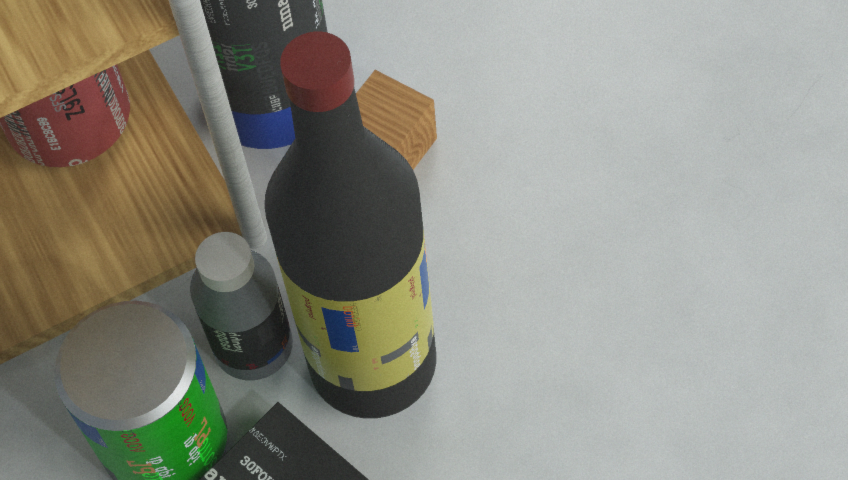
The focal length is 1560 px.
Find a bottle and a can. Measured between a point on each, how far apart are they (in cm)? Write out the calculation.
Bottle: at (350, 242), depth ≈ 73.1 cm
Can: at (141, 393), depth ≈ 79.7 cm
Gap in the image plane ≈ 13.5 cm
Depth gap = 79.7 - 73.1 = 6.6 cm
Total distance = √(gap in the image plane² + depth gap²) = √(13.5² + 6.6²) = 15.0 cm
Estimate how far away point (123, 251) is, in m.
0.950
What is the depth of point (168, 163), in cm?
98.0
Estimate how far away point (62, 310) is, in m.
0.932
